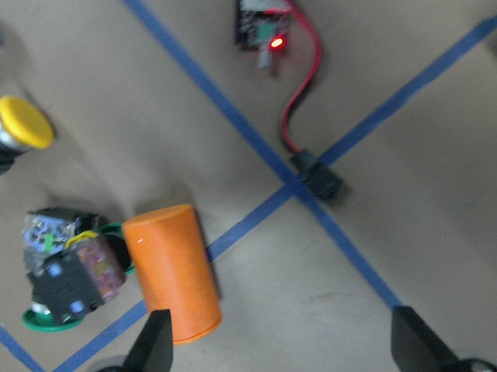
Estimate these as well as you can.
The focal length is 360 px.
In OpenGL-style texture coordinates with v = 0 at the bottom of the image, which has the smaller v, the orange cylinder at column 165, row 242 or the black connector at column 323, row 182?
the orange cylinder
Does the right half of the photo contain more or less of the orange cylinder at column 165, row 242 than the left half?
less
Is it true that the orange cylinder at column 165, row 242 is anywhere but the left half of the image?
no
